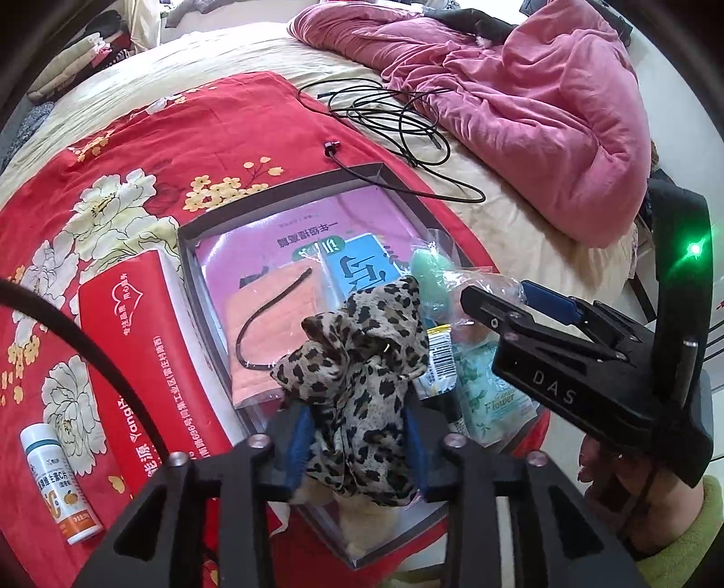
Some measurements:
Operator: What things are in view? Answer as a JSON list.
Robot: ["leopard-print fabric", "open shallow box", "red and white box", "white bottle with orange cap end", "coiled black cable", "pink quilt", "red floral cloth", "black handheld gripper", "clear plastic packets", "hand"]
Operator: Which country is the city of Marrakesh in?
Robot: Morocco
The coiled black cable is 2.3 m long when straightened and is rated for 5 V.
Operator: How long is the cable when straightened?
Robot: 2.3 m
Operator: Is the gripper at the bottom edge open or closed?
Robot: Partly open
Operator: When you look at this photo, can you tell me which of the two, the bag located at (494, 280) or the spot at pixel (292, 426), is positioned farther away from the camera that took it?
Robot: The bag located at (494, 280) sits farther back.
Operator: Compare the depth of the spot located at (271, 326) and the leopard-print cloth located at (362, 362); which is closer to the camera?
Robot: The leopard-print cloth sits closer.
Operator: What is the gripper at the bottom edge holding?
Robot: Leopard-print fabric
